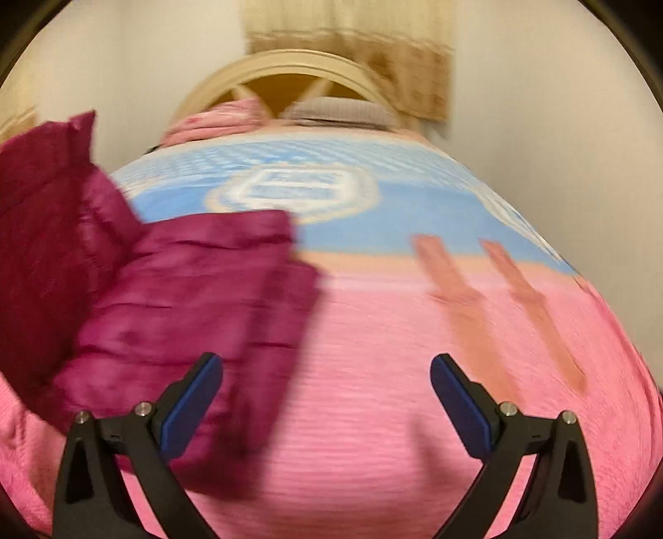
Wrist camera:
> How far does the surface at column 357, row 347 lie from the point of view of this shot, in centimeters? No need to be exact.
20
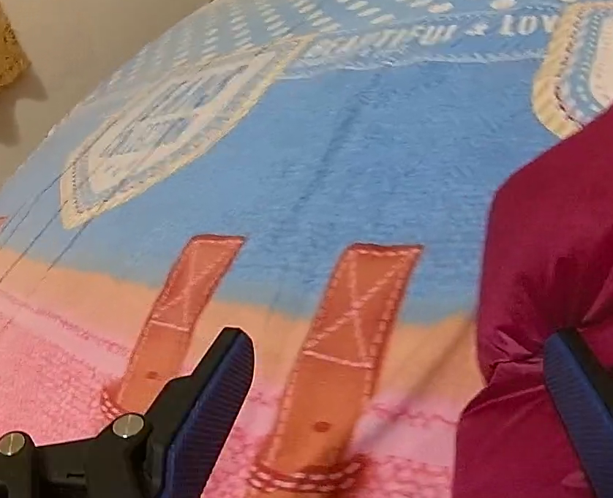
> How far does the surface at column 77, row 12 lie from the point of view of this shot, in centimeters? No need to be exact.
145
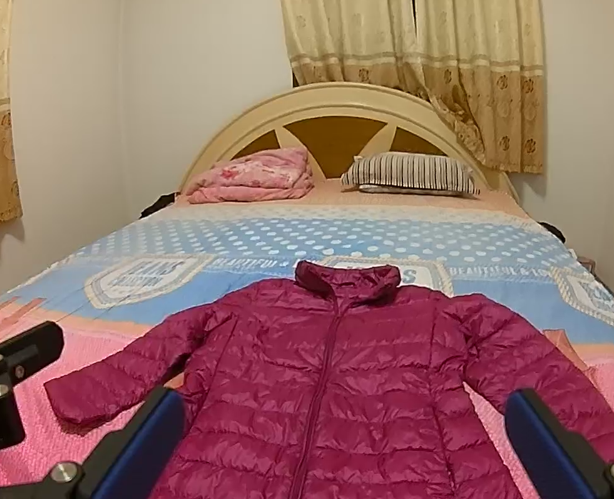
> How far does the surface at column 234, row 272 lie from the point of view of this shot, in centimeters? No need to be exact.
92
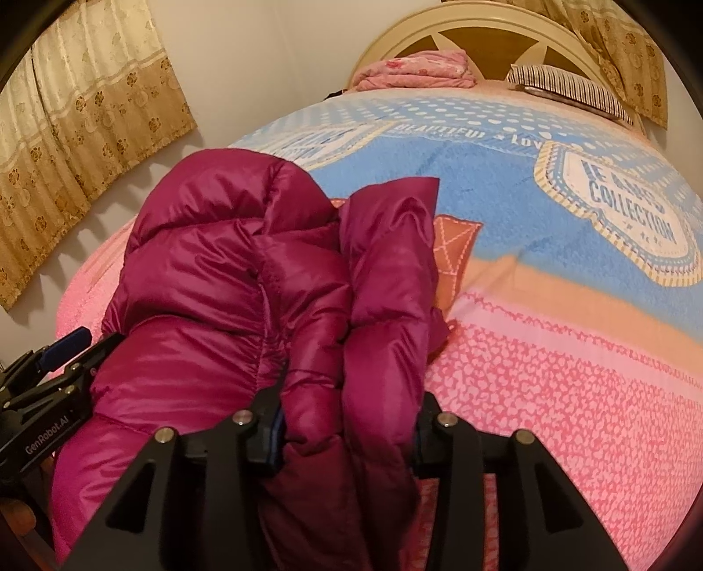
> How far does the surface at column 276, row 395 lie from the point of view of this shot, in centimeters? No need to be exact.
9
